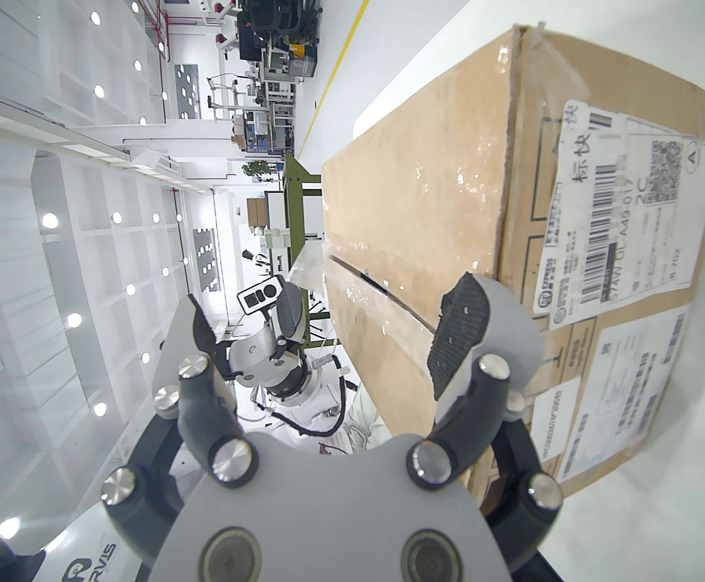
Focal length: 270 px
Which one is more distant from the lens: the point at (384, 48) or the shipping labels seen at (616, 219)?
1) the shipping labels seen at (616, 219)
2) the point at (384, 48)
2
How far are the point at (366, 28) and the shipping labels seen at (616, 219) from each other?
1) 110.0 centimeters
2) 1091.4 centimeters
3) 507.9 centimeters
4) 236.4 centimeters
4
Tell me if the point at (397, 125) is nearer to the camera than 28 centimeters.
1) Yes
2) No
1
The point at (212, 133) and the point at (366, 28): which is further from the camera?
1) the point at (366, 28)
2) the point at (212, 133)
2
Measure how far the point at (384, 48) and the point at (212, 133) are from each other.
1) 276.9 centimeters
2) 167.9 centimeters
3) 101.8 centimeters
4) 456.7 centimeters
4
